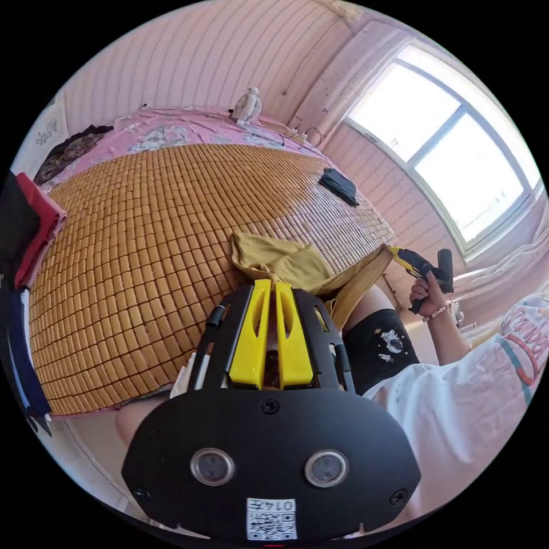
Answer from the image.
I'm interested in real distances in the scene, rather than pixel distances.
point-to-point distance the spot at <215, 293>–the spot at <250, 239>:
17 cm
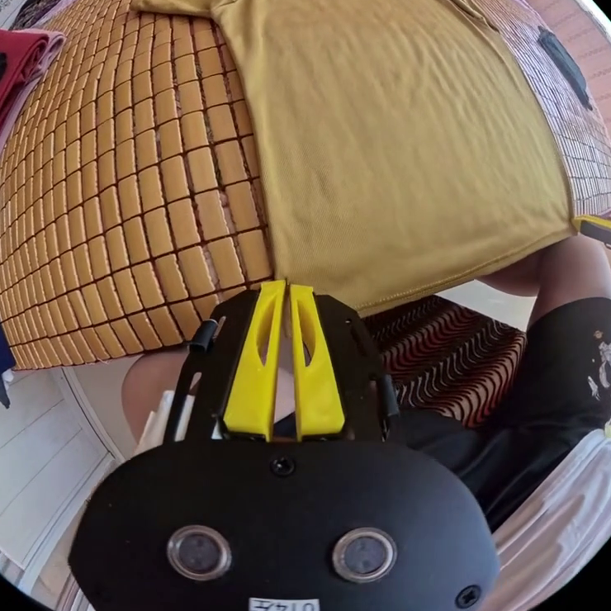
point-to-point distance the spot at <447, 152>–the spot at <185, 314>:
29 cm
